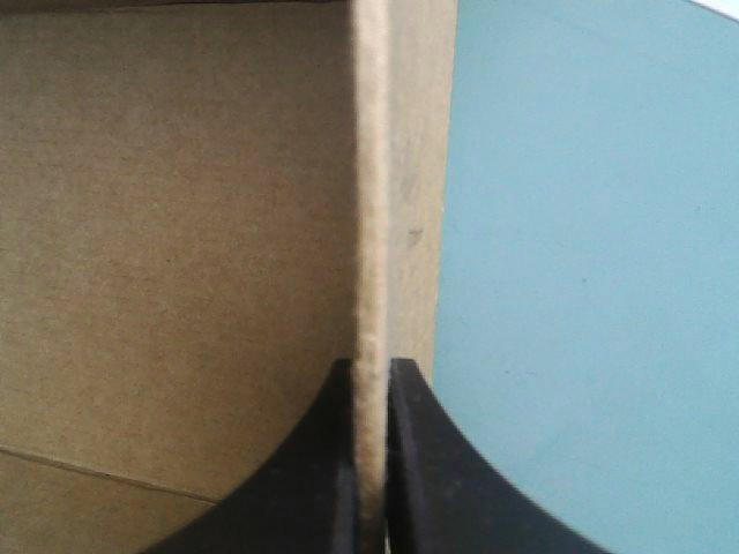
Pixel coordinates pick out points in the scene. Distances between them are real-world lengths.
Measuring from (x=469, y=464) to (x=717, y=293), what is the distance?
0.34 metres

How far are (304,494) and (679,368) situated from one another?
341 mm

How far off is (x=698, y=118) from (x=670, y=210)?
0.222ft

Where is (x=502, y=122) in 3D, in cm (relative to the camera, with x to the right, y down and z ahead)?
(8.9, -8.5, 38.0)

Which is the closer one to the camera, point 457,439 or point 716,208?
point 457,439

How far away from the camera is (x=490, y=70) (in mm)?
388

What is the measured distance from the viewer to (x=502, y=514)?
6.8cm

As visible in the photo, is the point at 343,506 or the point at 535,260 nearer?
the point at 343,506

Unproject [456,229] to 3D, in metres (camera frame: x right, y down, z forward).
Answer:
(0.057, -0.014, 0.366)

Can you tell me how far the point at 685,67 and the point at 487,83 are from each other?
0.13m

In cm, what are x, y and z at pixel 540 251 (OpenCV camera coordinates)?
(11.0, 0.0, 36.3)

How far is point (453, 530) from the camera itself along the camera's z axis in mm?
63

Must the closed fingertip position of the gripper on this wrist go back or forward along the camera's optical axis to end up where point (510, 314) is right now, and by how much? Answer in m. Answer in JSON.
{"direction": "forward", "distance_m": 0.232}

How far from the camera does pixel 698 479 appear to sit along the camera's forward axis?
1.098ft

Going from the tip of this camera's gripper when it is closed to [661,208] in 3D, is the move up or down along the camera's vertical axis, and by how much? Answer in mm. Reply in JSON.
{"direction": "up", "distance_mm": 59}

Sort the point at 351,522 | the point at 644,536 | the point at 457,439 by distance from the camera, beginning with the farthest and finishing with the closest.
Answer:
the point at 644,536, the point at 457,439, the point at 351,522

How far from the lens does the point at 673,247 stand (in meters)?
0.36

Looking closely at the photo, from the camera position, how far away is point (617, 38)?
39.1 centimetres

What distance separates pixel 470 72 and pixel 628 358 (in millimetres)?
210

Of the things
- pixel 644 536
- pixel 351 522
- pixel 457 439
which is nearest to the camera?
pixel 351 522

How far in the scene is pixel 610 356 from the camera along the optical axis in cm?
34.9

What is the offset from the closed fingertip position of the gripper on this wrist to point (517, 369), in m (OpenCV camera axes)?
(0.090, 0.041, 0.225)

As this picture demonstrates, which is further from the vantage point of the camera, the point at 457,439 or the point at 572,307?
the point at 572,307

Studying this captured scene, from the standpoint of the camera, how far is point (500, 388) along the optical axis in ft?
1.13

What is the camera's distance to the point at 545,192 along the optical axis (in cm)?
37.0

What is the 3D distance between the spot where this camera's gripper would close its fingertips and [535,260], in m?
0.26

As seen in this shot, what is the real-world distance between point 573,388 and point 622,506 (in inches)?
2.75
